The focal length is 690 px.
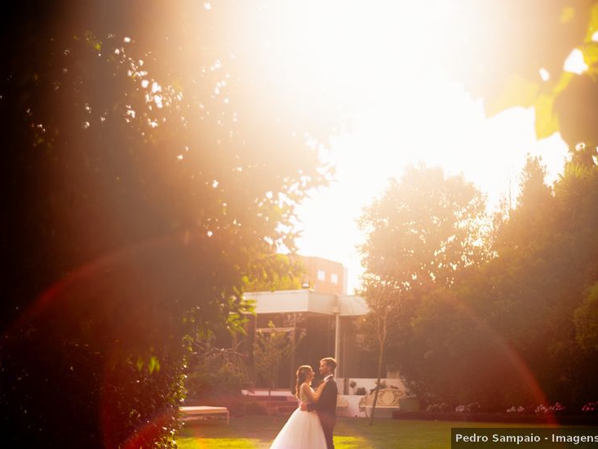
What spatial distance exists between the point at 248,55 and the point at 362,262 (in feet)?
103

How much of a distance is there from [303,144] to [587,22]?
5.62 metres

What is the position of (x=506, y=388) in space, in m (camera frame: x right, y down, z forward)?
(8.34, 6.59, 27.60)

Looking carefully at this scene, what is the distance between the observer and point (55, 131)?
5.91 meters

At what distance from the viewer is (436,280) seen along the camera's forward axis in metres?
34.1

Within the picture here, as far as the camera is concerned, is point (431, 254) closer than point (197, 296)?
No

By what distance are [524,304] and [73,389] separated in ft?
69.9

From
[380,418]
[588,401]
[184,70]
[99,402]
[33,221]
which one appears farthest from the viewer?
[380,418]

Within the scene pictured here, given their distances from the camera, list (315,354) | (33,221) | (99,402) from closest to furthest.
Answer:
(33,221) < (99,402) < (315,354)

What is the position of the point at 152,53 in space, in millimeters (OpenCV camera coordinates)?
(-1437, -1683, 6820)

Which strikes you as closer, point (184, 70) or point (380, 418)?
point (184, 70)

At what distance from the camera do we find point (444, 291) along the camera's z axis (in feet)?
99.7

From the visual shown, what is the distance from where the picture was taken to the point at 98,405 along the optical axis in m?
8.91

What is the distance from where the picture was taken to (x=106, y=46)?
6.63 m

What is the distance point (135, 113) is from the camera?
23.0 ft

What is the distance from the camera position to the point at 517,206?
28877 mm

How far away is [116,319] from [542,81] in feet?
15.8

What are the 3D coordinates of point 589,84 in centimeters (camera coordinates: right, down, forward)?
(83, -40, 196)

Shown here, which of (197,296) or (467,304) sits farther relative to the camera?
(467,304)

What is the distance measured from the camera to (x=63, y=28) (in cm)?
584

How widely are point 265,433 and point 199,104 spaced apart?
56.3ft

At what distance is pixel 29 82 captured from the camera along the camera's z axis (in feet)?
18.8

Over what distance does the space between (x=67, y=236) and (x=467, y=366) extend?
25682mm
